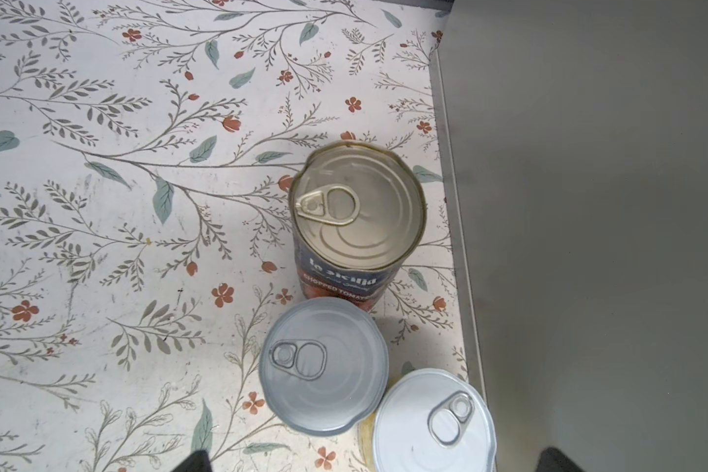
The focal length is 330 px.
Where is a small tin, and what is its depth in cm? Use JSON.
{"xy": [434, 427], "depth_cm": 19.4}
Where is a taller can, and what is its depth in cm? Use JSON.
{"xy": [355, 194], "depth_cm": 17.7}
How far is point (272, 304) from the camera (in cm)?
25.8
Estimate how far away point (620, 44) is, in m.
0.143
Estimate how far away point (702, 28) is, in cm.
11.2
